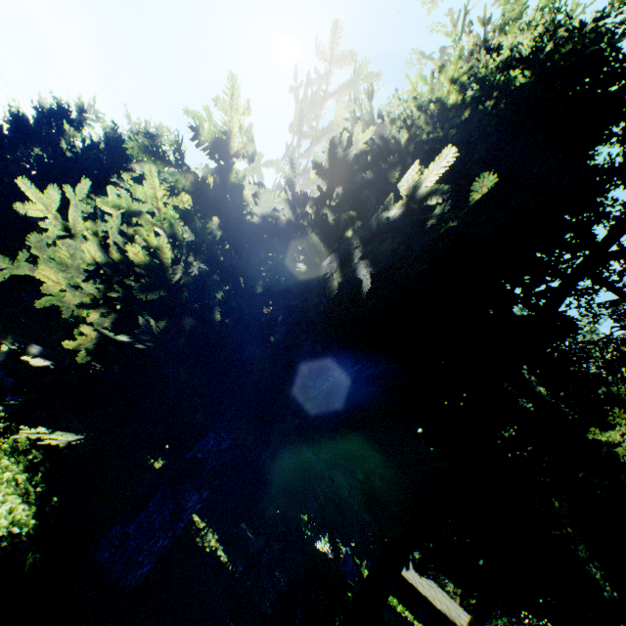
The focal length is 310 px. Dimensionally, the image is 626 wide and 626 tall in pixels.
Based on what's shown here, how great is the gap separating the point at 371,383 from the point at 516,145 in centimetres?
781

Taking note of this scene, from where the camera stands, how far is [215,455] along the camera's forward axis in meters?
2.73

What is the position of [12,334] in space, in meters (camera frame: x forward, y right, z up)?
(4.17, -4.01, -0.28)

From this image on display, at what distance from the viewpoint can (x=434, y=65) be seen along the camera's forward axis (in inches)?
437

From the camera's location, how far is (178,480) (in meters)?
5.49

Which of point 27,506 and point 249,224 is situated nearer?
point 249,224

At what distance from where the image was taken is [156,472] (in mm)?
5164

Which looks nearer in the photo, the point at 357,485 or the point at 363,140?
the point at 357,485

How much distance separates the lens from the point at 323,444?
4.18 metres

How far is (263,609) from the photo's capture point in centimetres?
950

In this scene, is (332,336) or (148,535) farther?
(148,535)

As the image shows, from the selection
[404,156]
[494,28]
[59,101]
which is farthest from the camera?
[59,101]

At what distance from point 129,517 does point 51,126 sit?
25.2 m

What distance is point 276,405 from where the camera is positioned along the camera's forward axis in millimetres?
3789

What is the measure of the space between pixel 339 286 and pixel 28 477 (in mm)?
6906

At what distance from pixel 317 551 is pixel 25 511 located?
583 inches

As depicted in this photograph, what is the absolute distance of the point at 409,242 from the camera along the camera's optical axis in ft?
12.7

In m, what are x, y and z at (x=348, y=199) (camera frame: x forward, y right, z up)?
(5.63, 0.64, 2.05)

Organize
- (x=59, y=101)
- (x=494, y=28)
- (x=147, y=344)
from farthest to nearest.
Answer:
(x=59, y=101) > (x=494, y=28) > (x=147, y=344)

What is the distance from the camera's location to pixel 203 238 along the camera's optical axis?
13.2 ft

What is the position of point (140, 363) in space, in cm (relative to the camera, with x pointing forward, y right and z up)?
(592, -326, -95)

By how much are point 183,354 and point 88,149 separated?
21880 mm

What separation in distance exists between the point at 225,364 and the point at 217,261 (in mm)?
1610
